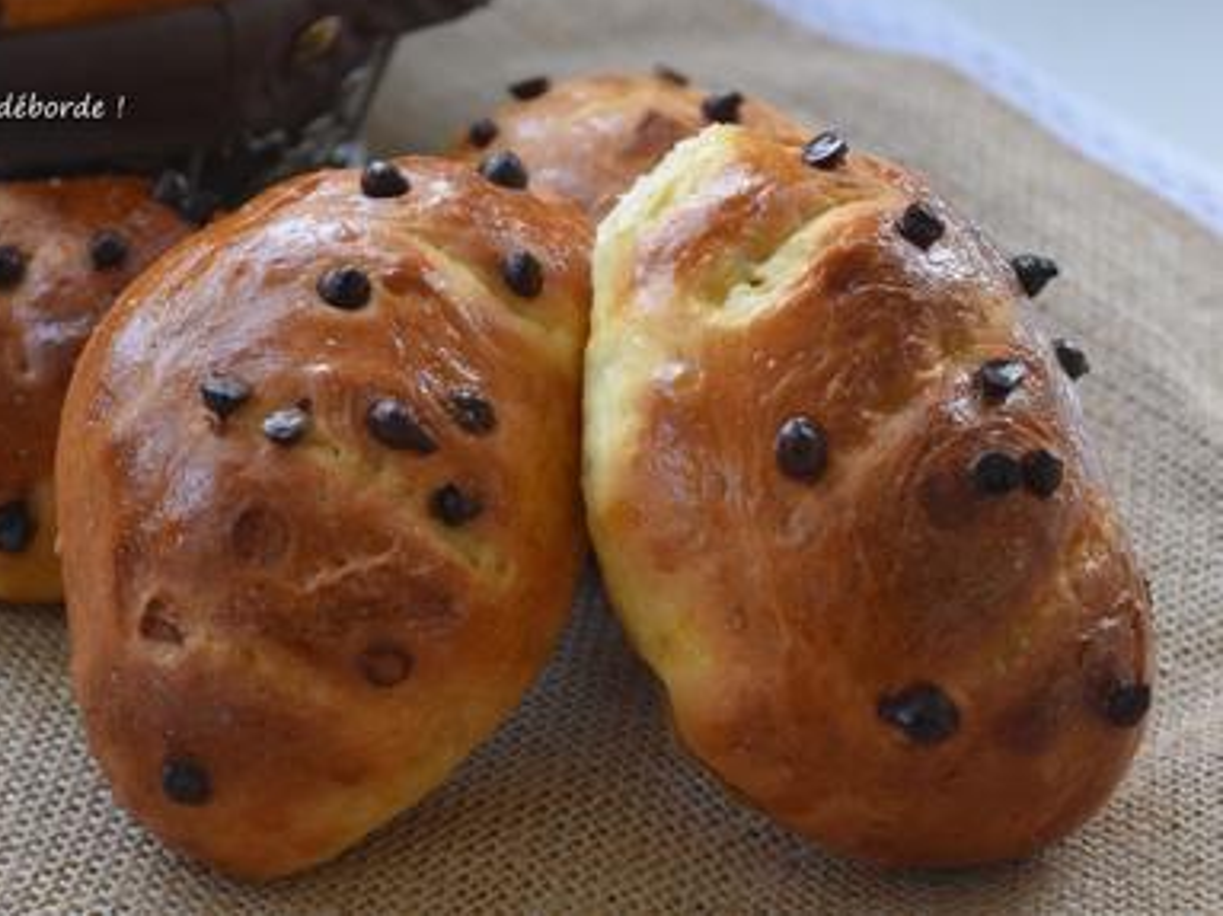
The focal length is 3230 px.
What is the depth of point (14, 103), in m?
0.51
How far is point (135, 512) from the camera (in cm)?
43.4
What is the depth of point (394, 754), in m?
0.43
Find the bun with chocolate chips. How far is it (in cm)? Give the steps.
Location: (860, 505)
Opposite edges: (700, 135), (1013, 856)
Size in pixels = sqrt((1013 - 700)**2 + (856 - 135)**2) = 786 px
Physical size ~ 10.5 cm
Distance = focal length * physical size / size in pixels = 3230 * 10.5 / 786 = 43.1 cm
